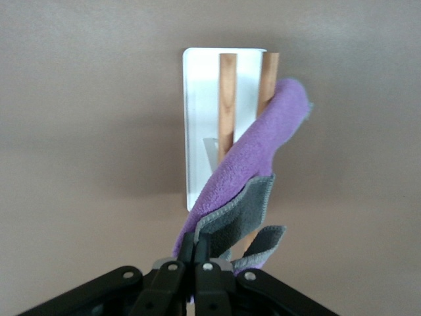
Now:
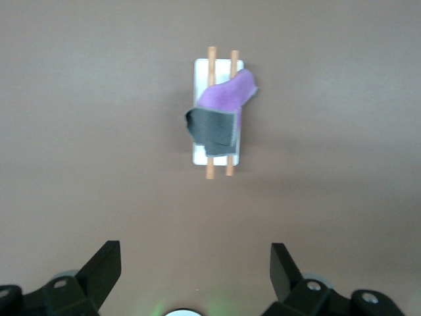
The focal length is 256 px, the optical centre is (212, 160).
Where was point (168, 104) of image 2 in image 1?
[140, 127]
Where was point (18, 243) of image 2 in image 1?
out of view
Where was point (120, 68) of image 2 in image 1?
[40, 68]
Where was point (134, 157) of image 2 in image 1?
[94, 207]
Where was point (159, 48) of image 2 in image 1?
[112, 27]
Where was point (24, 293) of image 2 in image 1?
on the gripper
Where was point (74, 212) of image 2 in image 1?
[15, 283]
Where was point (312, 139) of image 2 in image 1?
[361, 166]
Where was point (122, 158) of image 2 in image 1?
[76, 211]
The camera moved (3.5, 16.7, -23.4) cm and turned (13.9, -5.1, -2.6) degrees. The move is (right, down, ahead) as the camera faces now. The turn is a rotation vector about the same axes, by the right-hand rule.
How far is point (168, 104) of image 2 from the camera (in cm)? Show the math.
Same point in image 1: (140, 127)
Lens distortion: small
Corrected for the turn = (140, 127) rotated by (-13.9, 5.1, 2.6) degrees = (164, 187)
Disparity in y = 187 - 104 = 83 px
Pixels from centre = 187 - 160 = 27 px
Depth = (focal length * move down - pixels from centre * move ahead) / disparity = (256 * 16.7 - 27 * (-23.4)) / 83 = (4275.2 - (-631.8)) / 83 = 4907 / 83 = 59.1 cm
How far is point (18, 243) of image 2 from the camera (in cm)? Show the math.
Same point in image 1: out of view, so can't triangulate
Depth ~ 65.3 cm
